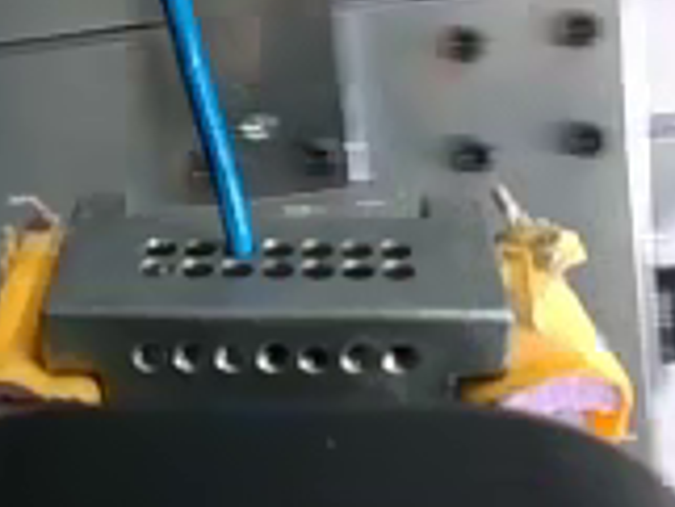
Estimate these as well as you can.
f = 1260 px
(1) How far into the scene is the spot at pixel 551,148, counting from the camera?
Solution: 0.358 meters
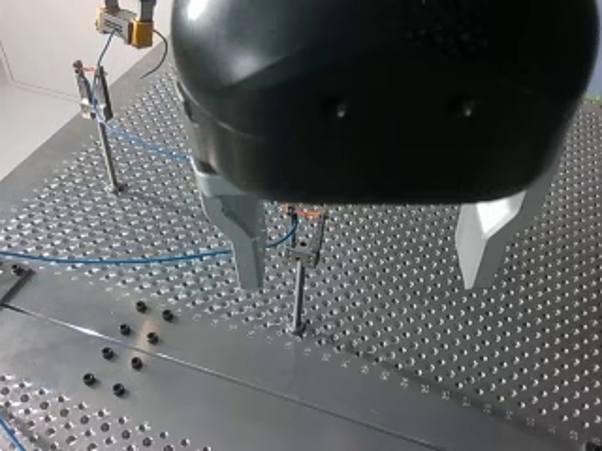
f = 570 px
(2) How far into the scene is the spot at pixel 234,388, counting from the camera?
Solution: 0.536 meters
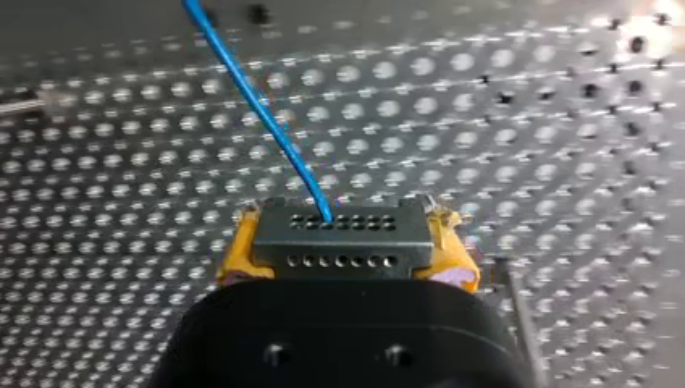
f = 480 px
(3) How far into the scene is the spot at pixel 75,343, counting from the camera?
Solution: 0.371 meters
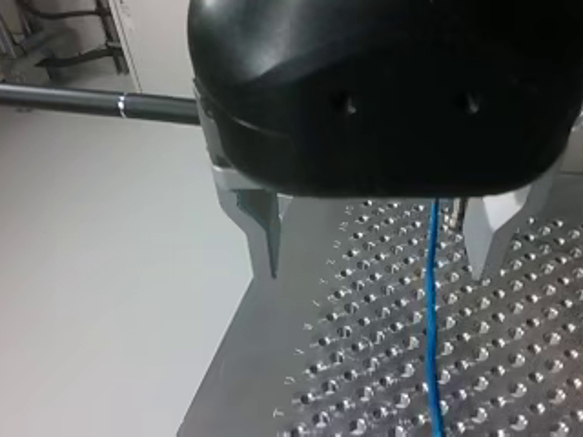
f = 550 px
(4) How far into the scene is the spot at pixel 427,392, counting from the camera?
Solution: 0.290 meters
